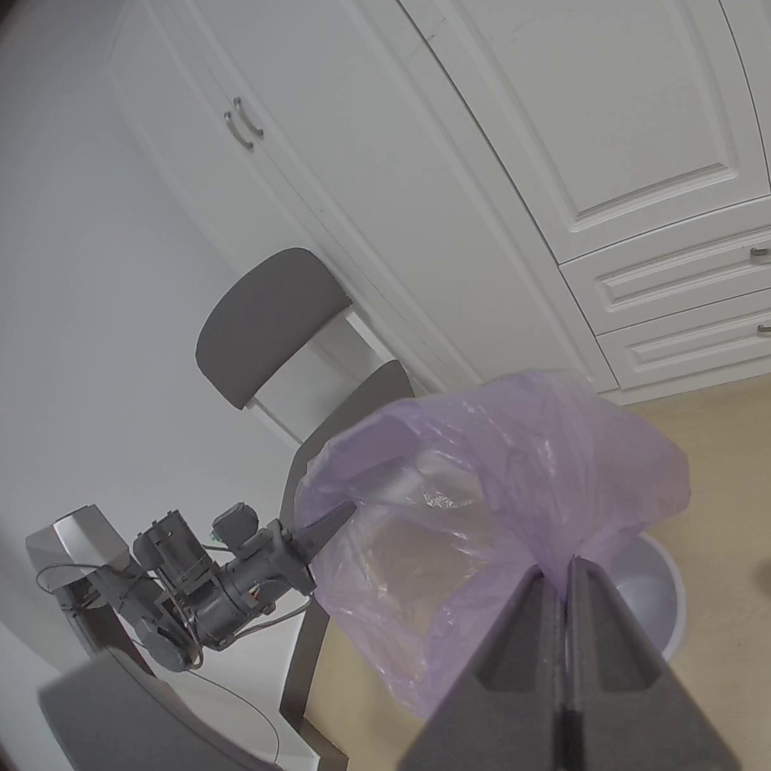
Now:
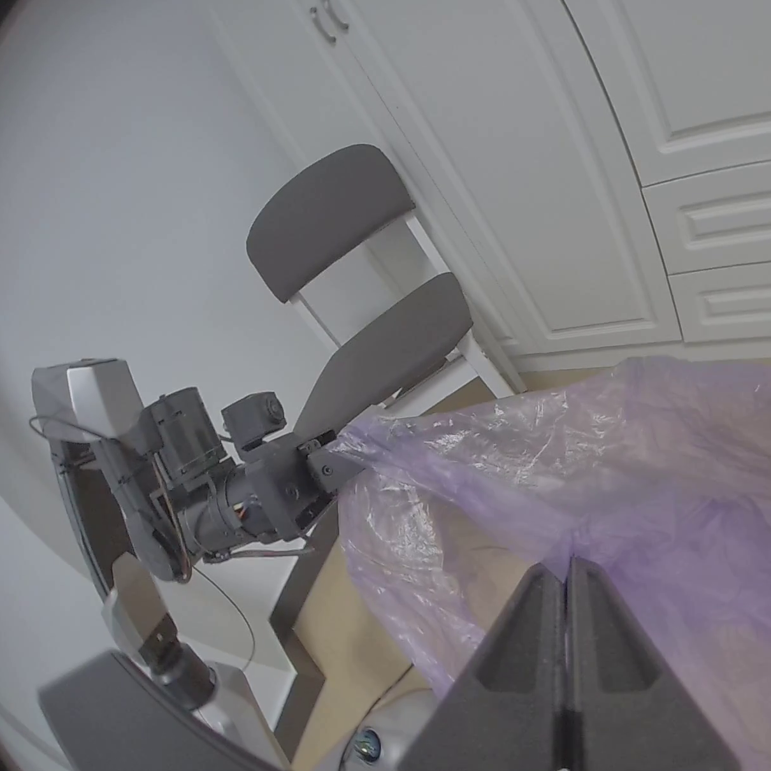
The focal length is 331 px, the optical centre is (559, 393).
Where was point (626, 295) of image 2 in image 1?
[561, 358]
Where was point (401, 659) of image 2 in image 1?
[413, 721]
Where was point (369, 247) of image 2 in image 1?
[316, 344]
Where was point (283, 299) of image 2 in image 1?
[239, 405]
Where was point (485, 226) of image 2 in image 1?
[421, 312]
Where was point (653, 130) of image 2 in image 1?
[561, 214]
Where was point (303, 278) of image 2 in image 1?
[256, 382]
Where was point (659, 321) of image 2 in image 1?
[595, 375]
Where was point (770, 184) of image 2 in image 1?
[674, 245]
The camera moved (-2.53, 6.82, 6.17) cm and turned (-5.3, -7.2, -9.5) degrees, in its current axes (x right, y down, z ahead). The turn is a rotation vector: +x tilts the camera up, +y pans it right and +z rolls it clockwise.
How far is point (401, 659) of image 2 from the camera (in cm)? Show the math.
Match in image 1: (413, 721)
Lens distortion: too large to triangulate
Depth ≈ 57.0 cm
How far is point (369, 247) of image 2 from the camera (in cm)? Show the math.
Match in image 1: (316, 344)
Lens distortion: too large to triangulate
Depth ≈ 81.6 cm
